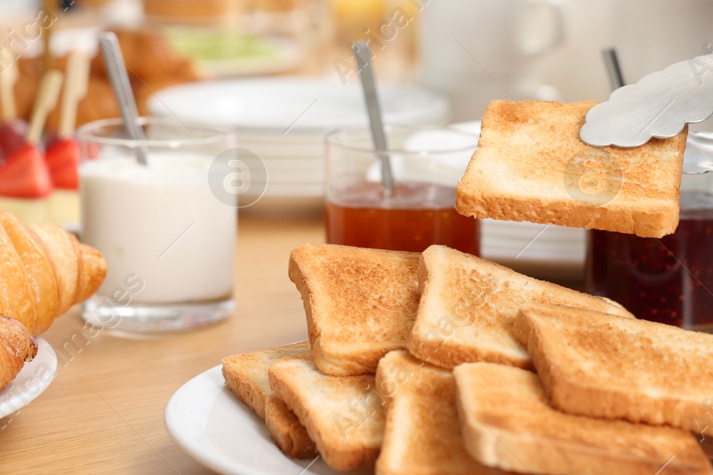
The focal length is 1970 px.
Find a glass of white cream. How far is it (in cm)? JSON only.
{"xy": [159, 222], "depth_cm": 97.2}
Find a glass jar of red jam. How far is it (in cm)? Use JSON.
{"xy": [681, 259], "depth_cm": 92.8}
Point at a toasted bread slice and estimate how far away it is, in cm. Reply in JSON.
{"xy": [643, 373], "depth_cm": 76.4}
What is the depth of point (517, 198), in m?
0.827
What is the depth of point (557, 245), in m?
1.039
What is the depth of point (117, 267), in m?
0.977
